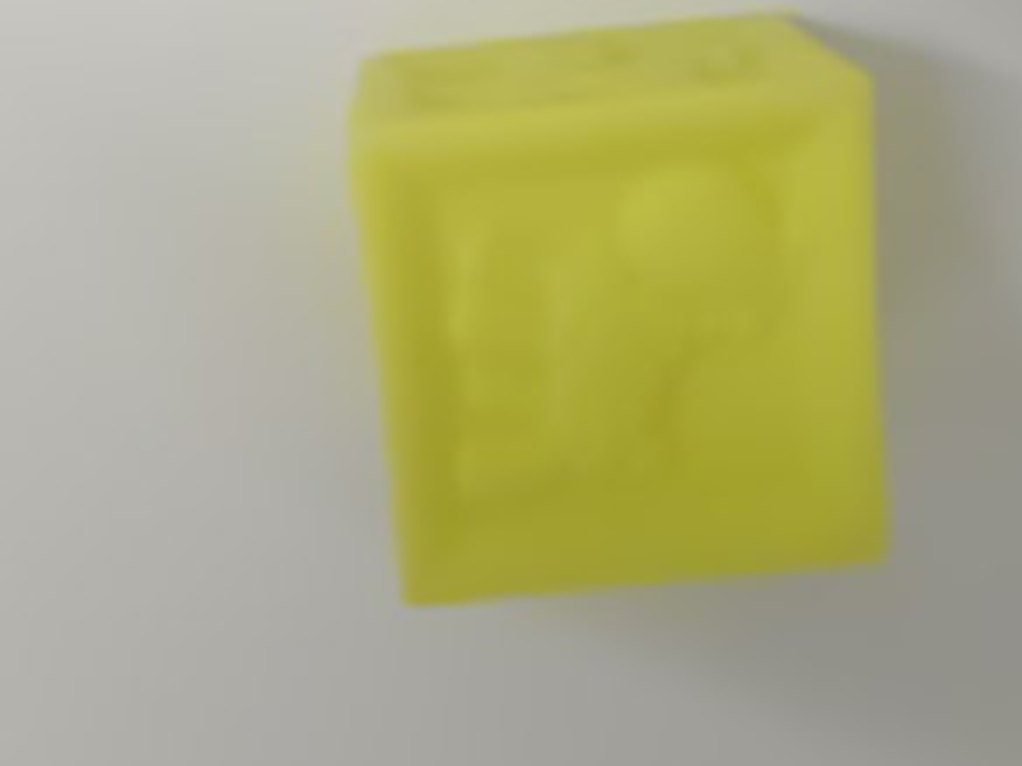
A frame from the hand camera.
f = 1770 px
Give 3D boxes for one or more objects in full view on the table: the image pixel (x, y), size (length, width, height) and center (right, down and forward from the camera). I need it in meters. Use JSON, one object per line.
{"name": "yellow cube", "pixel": [621, 281], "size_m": [0.056, 0.052, 0.052], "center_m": [0.011, -0.012, 0.212]}

